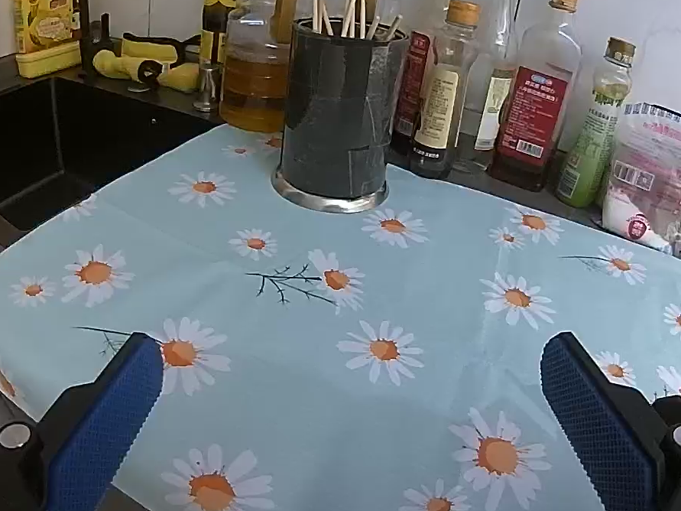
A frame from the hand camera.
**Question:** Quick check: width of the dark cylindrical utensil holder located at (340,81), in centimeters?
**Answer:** about 10.1 centimeters

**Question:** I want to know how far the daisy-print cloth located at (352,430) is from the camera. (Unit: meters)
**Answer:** about 0.246 meters

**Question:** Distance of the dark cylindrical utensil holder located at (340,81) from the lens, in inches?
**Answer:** about 15.2 inches

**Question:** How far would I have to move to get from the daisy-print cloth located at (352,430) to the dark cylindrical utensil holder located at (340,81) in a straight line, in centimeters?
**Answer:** about 27.1 centimeters

